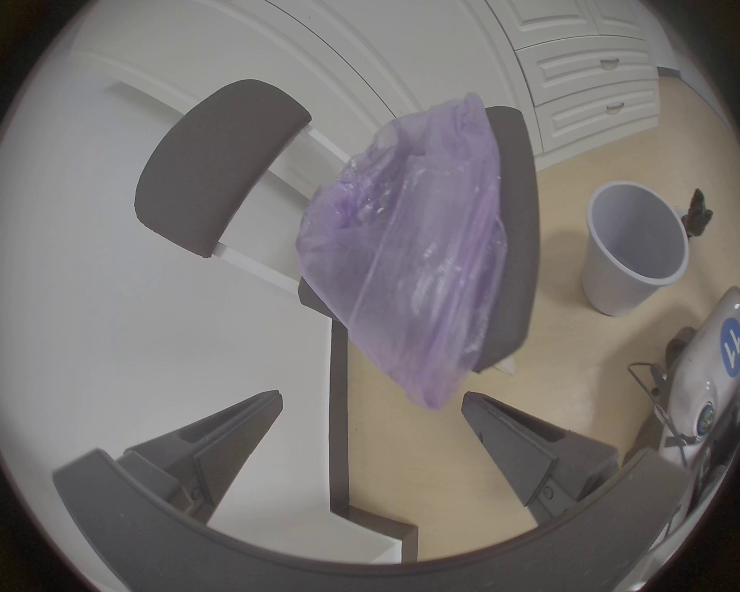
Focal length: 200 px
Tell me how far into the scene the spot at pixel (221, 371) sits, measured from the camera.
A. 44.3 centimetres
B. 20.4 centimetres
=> A
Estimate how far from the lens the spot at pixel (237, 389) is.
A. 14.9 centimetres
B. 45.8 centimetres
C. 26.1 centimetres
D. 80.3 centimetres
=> B
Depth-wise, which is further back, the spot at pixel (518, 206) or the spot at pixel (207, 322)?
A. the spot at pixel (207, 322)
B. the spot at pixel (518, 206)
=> A
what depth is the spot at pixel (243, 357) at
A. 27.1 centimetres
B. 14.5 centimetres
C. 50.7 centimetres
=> C
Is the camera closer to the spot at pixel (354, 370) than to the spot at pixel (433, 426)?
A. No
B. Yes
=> A
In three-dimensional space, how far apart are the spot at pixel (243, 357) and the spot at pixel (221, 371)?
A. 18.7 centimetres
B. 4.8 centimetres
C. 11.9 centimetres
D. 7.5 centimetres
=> D
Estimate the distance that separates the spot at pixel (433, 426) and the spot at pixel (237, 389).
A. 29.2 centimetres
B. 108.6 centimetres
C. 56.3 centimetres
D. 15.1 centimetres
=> C
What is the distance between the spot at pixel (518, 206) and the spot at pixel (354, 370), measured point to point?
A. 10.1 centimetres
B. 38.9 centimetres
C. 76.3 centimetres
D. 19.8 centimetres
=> C
